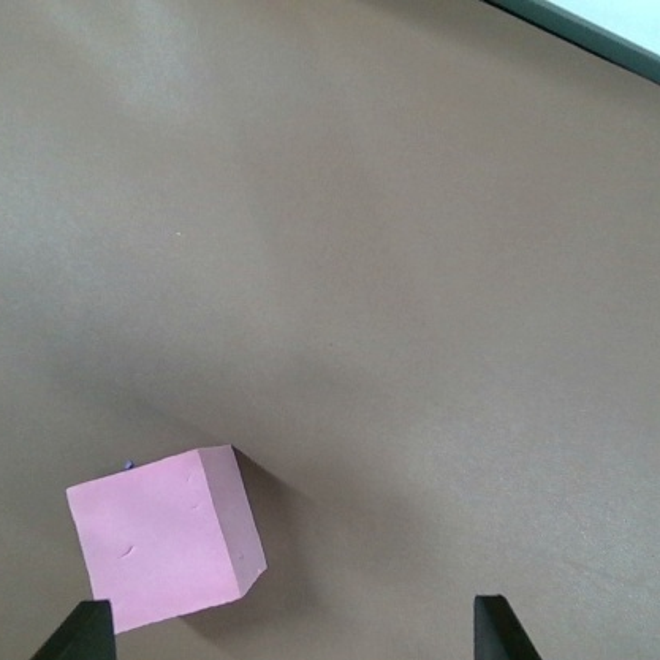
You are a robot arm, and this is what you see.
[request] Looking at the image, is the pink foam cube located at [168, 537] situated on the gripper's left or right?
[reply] left
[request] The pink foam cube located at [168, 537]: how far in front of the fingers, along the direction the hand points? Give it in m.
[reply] 0.082
